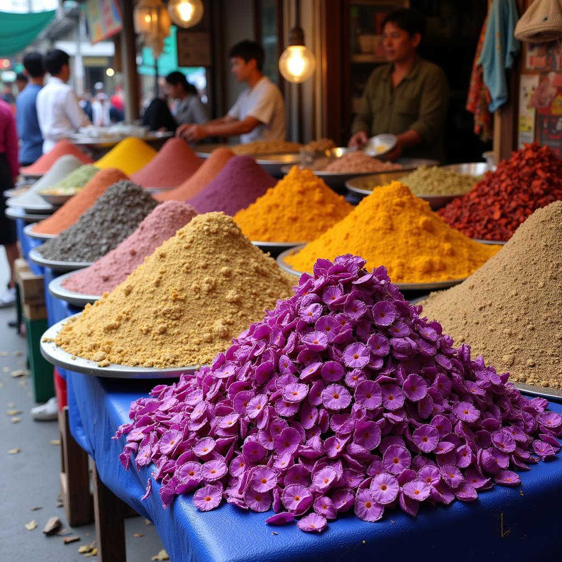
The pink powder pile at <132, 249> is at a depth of 2.97 metres.
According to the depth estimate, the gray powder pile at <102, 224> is 3.38 metres from the camera.
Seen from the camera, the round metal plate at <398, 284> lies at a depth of 2.72 metres.
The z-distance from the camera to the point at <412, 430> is 2.06 metres.
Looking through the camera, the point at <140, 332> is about 2.51 metres away.
